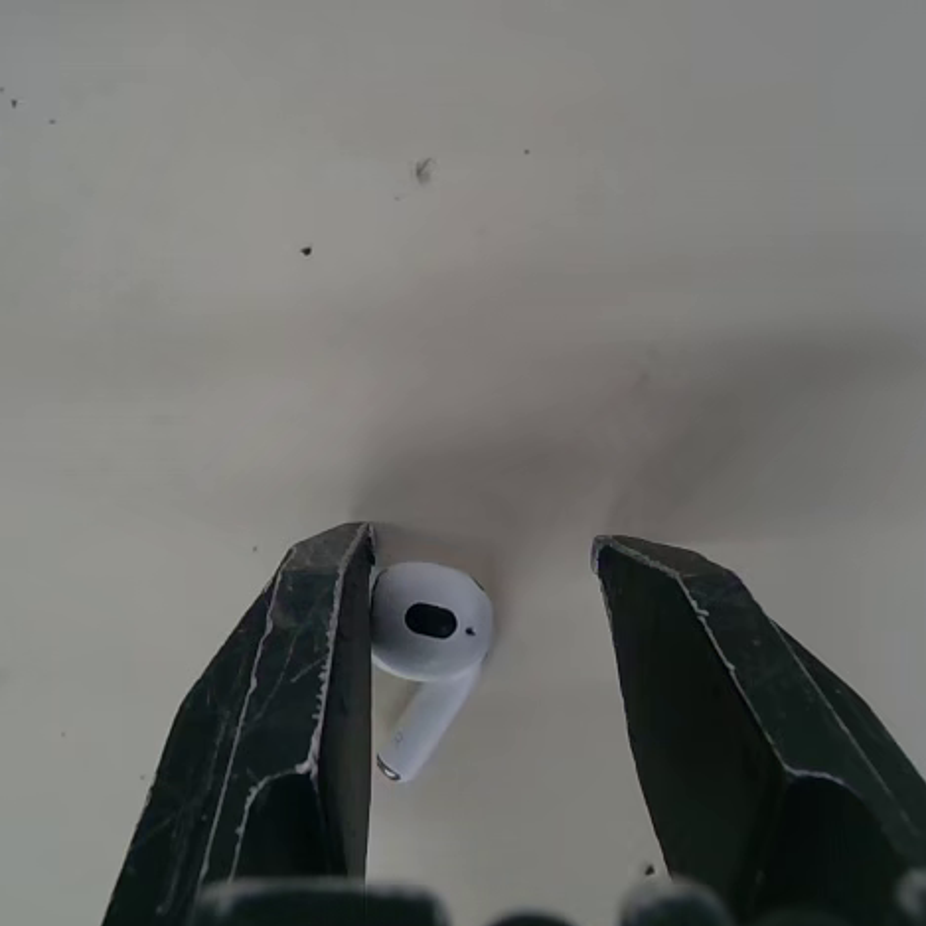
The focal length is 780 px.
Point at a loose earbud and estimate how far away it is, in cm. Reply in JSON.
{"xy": [421, 648], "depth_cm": 9.7}
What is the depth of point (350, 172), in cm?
10.0
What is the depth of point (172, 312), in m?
0.103
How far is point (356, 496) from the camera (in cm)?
10.6
